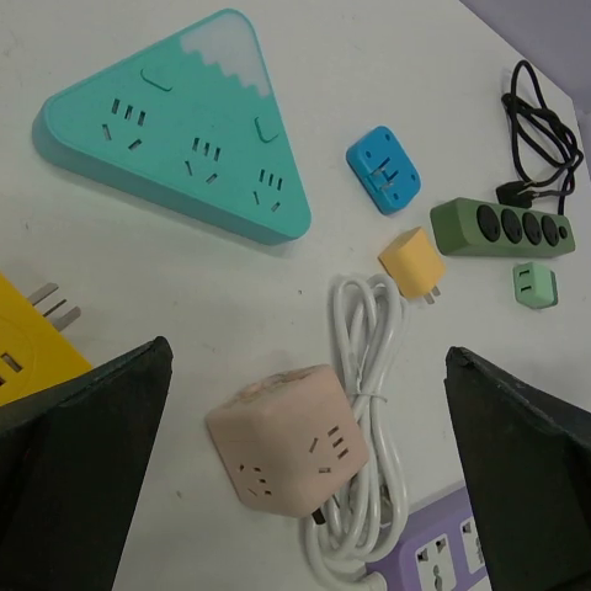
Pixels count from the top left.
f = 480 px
Q: Could the fingertips reach the teal triangular power strip by traveling at most 30 cm in a straight line?
A: Yes.
Q: Where is the pink cube socket block located at (291, 437) relative to the teal triangular power strip in the image, left or right?
A: Right.
Q: To get to the teal triangular power strip, does the pink cube socket block located at (291, 437) need to travel up or down in the frame?
A: Up.
